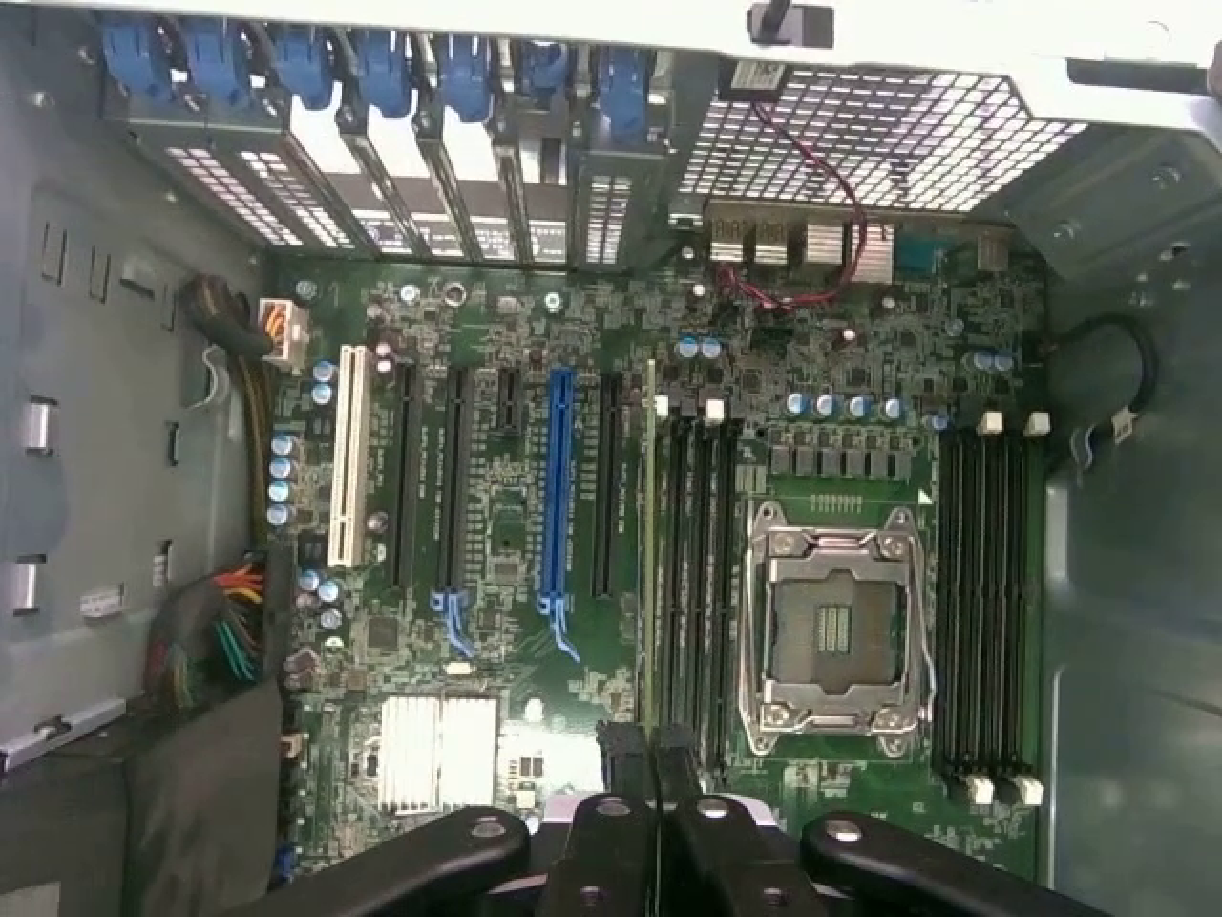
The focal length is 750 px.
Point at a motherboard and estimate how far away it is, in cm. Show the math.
Location: (579, 505)
Edges: (294, 549), (1039, 553)
Size in pixels = √((1039 − 294)² + (553 − 549)²) = 745 px
Actual size ≈ 30.4 cm
Distance = focal length × actual size / size in pixels = 750 × 30.4 / 745 = 30.6 cm
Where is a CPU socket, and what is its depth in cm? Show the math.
Location: (833, 640)
Edges: (834, 731), (837, 529)
Size in pixels = √((837 − 834)² + (731 − 529)²) = 202 px
Actual size ≈ 8.2 cm
Distance = focal length × actual size / size in pixels = 750 × 8.2 / 202 = 30.4 cm
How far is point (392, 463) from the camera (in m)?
0.301
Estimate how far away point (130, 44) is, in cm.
18.1
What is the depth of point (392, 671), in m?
0.298
